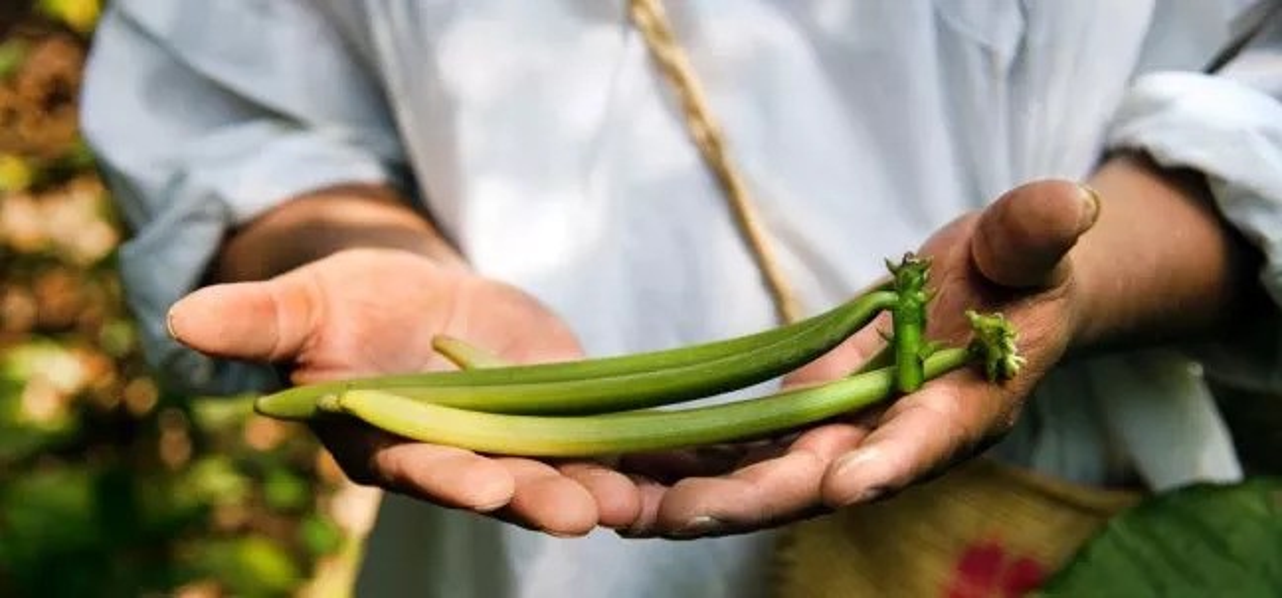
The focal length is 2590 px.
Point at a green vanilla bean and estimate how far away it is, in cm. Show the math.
Pixel: (630, 426)
Endpoints: (327, 408), (974, 355)
Size in the image = √((974 - 327)² + (408 - 355)²) = 649 px
True size ≈ 18.0 cm
Distance from the camera = focal length × true size / size in the image = 2590 × 18.0 / 649 = 71.8 cm
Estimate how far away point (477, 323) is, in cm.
80.5
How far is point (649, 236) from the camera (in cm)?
82.3
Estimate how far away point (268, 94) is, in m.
0.886
